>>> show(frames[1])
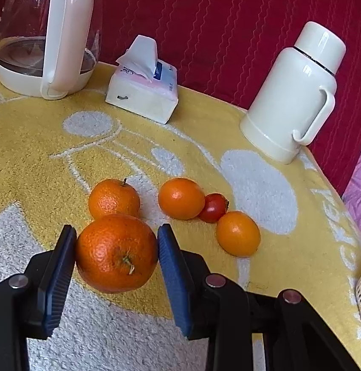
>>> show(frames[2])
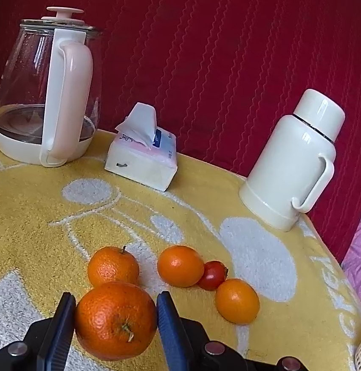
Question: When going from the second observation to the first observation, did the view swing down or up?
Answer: down

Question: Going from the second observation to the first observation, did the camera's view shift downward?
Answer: yes

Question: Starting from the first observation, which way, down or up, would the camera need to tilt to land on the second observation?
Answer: up

